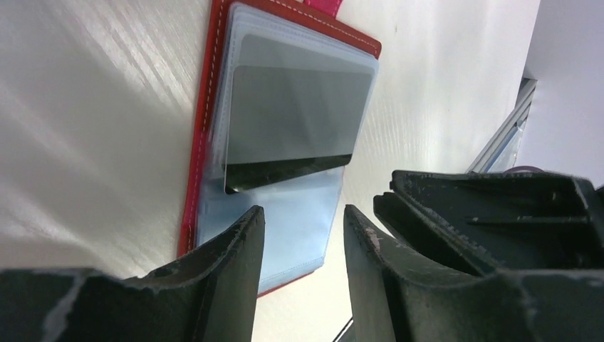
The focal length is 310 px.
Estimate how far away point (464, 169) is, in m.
0.40
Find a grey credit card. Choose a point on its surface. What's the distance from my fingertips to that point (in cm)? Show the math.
Where the fingertips would meet: pixel (302, 210), depth ~ 14.9 cm
Grey credit card: pixel (296, 106), depth ~ 14.3 cm
Forward = object depth - fingertip depth = 14.3 - 14.9 = -0.6 cm
Right of the fingertips ~ -0.3 cm
Down from the fingertips ~ -4.9 cm
Total distance = sqrt(forward**2 + right**2 + down**2) = sqrt((-0.6)**2 + (-0.3)**2 + (-4.9)**2) = 4.9 cm
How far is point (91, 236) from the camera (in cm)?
10.9
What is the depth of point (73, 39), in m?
0.09
